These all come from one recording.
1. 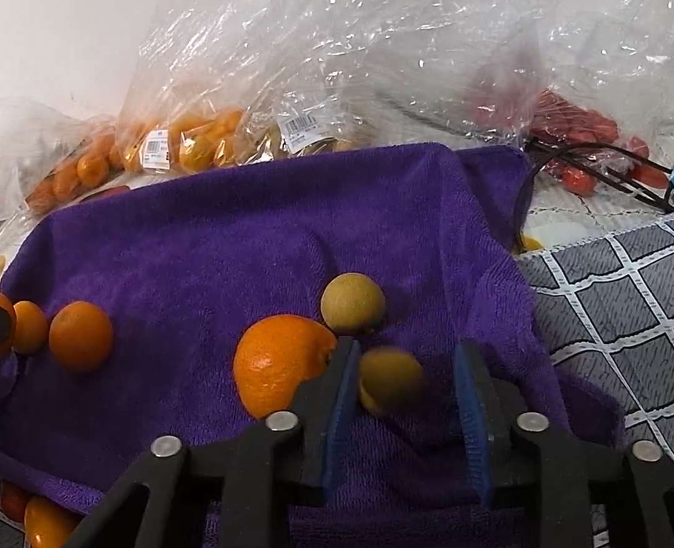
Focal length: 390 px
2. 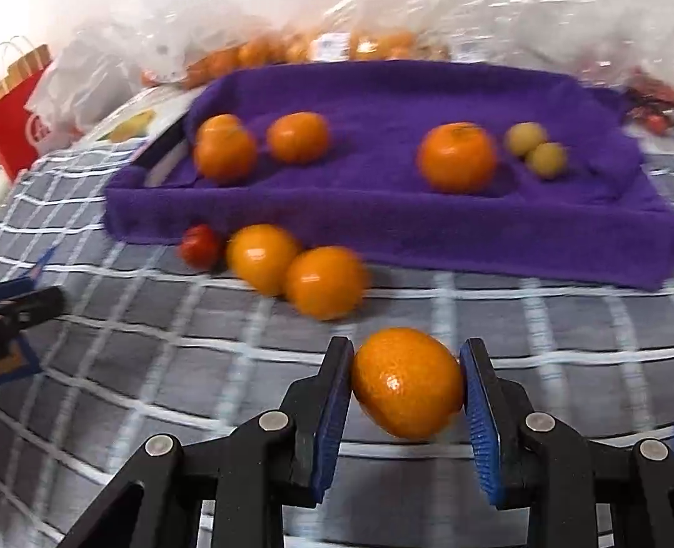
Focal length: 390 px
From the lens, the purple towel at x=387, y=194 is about 0.168 m away.
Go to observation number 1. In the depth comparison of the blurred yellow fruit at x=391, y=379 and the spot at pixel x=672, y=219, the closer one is the blurred yellow fruit at x=391, y=379.
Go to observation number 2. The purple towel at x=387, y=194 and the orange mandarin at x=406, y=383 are 0.095 m apart.
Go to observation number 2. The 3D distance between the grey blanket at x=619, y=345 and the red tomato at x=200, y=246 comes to 0.208 m.
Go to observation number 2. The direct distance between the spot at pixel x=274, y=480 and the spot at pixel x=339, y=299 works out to 0.096 m.
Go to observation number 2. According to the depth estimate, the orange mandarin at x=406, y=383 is 0.099 m from the camera.
